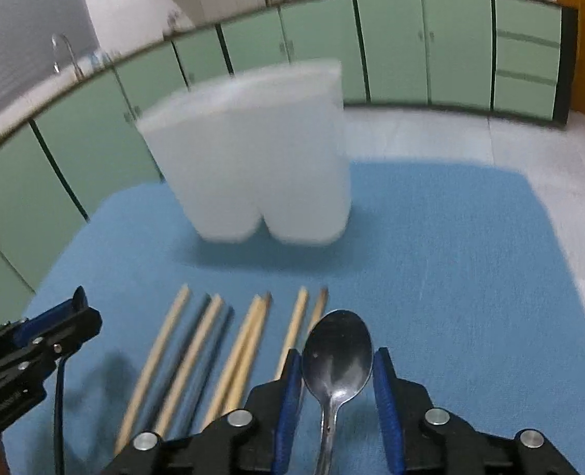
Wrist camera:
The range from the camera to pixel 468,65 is 1.360 m.
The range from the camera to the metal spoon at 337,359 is 0.116 m.
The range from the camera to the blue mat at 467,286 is 0.188 m.
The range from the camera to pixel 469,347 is 0.157 m.
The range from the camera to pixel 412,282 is 0.204 m.
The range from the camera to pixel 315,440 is 0.143 m.
